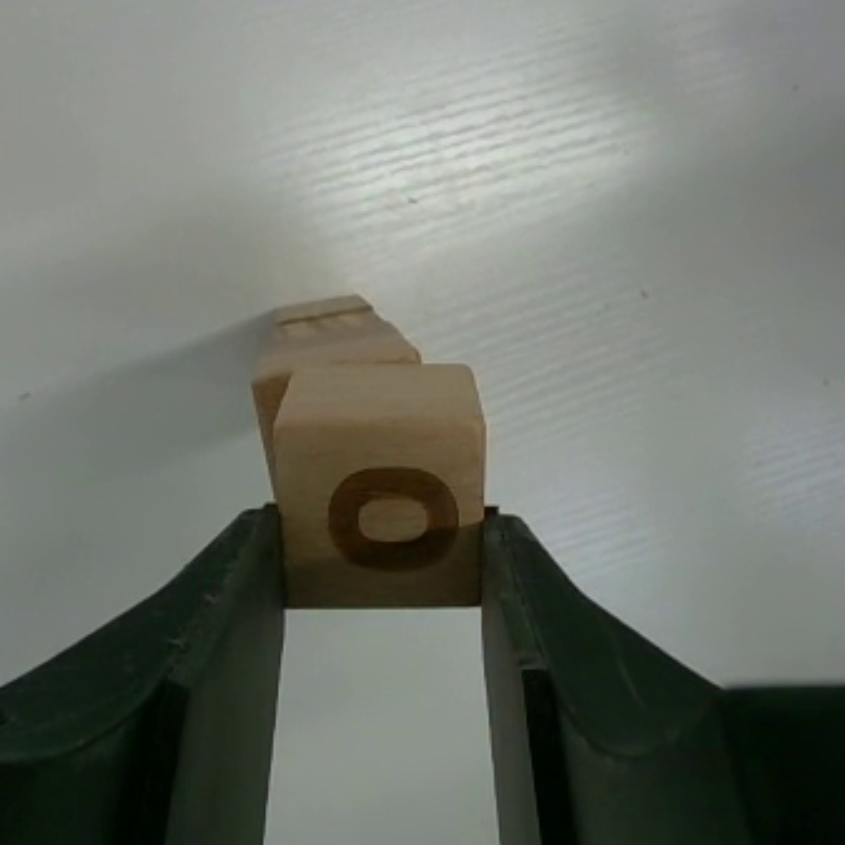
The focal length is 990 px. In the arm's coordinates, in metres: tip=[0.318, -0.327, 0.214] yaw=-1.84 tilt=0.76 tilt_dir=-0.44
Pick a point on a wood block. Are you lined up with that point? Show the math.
Wood block: at (377, 442)
Going straight down, the gripper lands at: (383, 529)
Offset right in the picture ≈ -0.002 m
Offset up in the picture ≈ 0.015 m
Picture right, in the arm's axes = (cos(yaw), sin(yaw)) = (cos(-1.84), sin(-1.84)) = (-0.266, -0.964)
Picture up, in the arm's axes = (-sin(yaw), cos(yaw)) = (0.964, -0.266)
Move = offset right · picture right + offset up · picture up = -0.002 · (-0.266, -0.964) + 0.015 · (0.964, -0.266) = (0.015, -0.002) m
Target = tip + move = (0.318, -0.327) + (0.015, -0.002) = (0.333, -0.329) m
Distance to move = √(0.015² + (-0.002)²) = 0.015 m
Lined up (within 0.02 m)? 0.015 < 0.02, so yes
